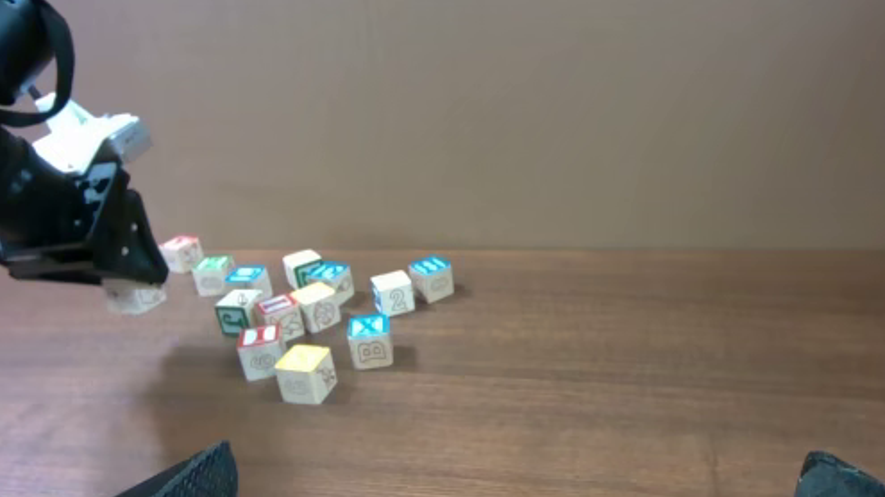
### If the robot shifts sideways to the camera's left, does it go away from or toward the yellow block seen at (304, 356)?
A: toward
B: away from
A

### The red-lettered cube seen at (261, 347) would fall on which page of a book spread, right or left, if the image is printed as-is?
A: left
B: right
A

